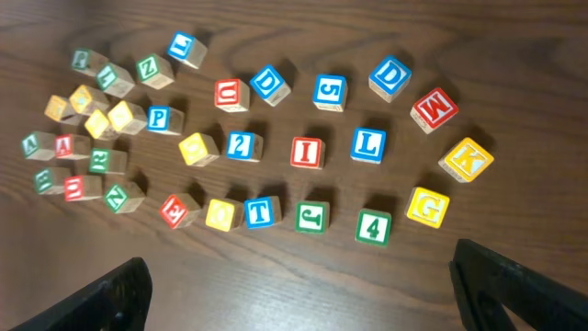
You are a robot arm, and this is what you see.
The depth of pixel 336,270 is 32.1 cm.
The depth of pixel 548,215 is 27.4 cm.
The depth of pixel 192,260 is 36.8 cm.
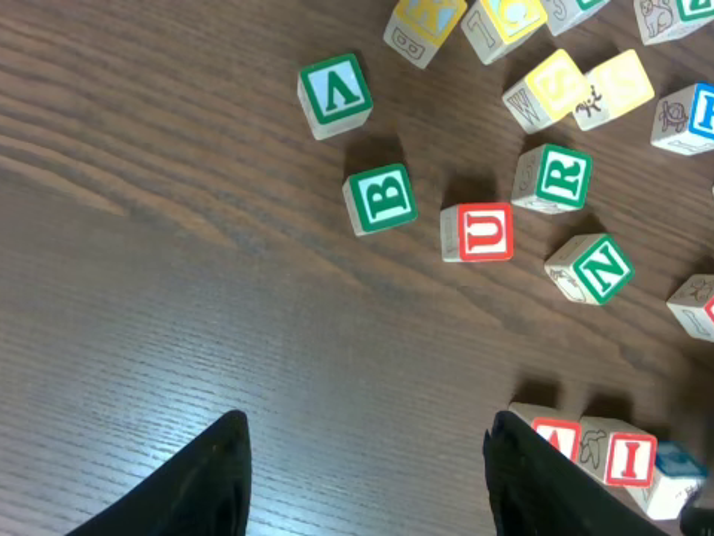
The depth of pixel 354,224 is 26.5 cm.
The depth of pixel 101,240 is 25.6 cm.
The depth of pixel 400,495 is 28.0 cm.
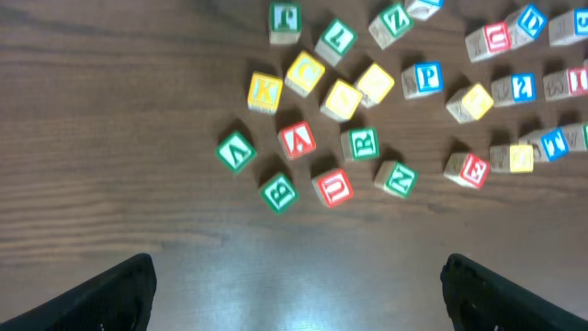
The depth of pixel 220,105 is 31.7 cm.
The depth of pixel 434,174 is 35.2 cm.
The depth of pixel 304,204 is 33.0 cm.
